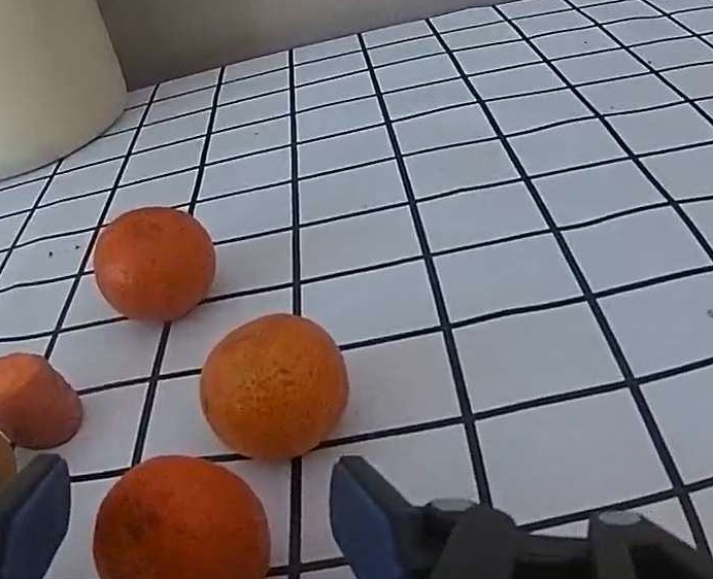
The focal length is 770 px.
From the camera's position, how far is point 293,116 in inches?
15.75

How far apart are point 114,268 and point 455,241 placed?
0.393ft

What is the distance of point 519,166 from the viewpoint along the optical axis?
0.310 meters

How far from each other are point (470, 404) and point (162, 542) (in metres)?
0.095

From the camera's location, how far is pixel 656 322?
0.219 metres

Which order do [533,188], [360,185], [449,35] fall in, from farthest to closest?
[449,35] → [360,185] → [533,188]

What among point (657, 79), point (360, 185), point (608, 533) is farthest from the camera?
point (657, 79)

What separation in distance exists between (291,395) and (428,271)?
0.091 m

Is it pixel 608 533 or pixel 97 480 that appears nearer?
pixel 608 533

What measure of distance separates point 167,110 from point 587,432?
34.7 cm

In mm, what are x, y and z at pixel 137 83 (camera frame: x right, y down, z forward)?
(-155, -150, 529)

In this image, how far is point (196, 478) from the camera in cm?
15.9

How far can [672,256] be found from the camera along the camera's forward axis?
24.2 cm

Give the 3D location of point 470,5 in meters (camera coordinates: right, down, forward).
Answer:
(0.086, -0.199, 0.518)

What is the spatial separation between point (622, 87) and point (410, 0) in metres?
0.211

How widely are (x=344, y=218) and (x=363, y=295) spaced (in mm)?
52

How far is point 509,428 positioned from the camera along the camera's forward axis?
0.198 meters

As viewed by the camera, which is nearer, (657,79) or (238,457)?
(238,457)

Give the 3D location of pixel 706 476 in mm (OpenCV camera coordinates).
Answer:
(87, 44, 171)

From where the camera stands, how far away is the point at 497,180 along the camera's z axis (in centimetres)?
30.4

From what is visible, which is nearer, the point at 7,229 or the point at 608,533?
the point at 608,533

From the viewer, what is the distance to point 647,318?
22.1cm

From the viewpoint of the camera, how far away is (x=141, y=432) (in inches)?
8.78
